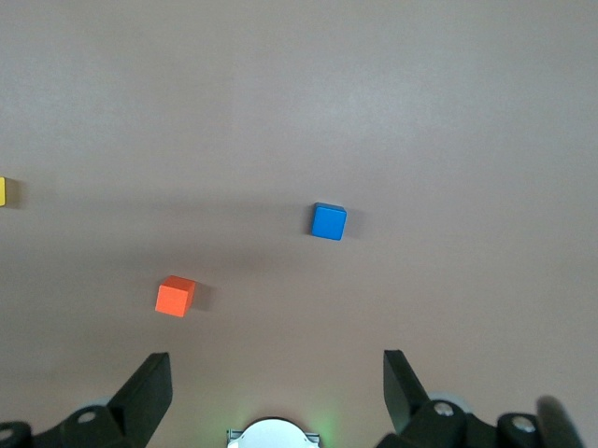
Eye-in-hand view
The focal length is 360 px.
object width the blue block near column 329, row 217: 5cm
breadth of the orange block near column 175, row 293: 6cm
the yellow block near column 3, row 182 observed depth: 62cm
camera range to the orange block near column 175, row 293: 61cm
